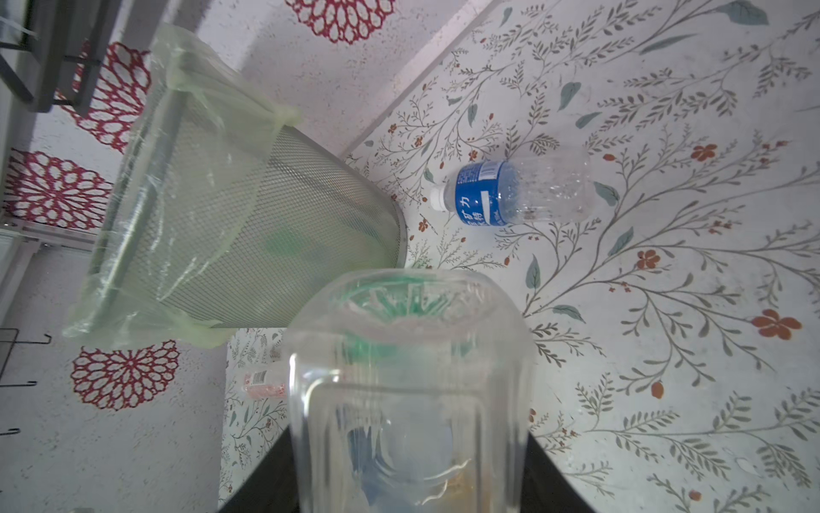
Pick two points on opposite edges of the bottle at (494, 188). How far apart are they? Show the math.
Actual span ≈ 16.3 cm
Endpoints: (431, 192), (590, 183)
Apparent span = √((590 - 431)² + (192 - 183)²) = 159 px
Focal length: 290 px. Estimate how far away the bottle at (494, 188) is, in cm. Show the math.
Distance = focal length × actual span / apparent span = 290 × 16.3 / 159 = 29.7 cm
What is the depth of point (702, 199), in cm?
22.7
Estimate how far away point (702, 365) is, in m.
0.206
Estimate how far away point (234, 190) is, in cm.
22.1
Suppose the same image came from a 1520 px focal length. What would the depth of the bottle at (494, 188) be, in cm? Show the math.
Distance = focal length × actual span / apparent span = 1520 × 16.3 / 159 = 155.8 cm
